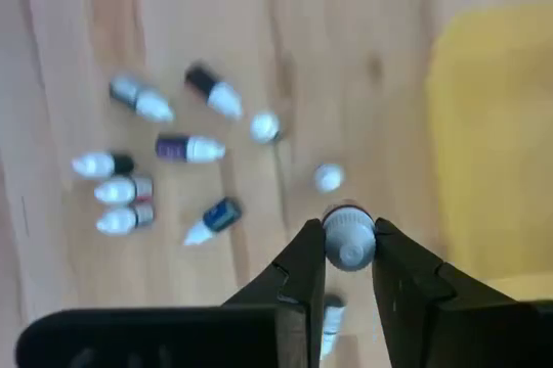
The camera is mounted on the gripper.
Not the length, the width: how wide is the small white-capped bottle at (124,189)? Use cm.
2.0 centimetres
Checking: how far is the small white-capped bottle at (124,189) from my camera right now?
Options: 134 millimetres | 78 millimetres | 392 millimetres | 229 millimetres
229 millimetres
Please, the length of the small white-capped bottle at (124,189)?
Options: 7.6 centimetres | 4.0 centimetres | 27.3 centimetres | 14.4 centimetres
4.0 centimetres
